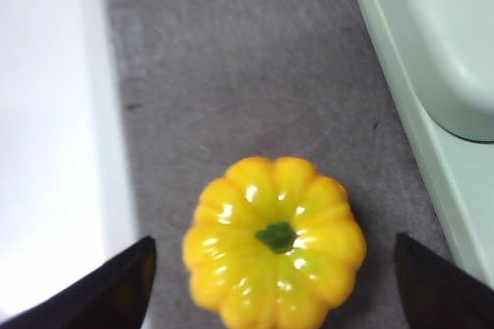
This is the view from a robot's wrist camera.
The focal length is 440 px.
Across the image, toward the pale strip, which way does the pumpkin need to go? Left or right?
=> left
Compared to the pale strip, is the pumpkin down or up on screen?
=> down
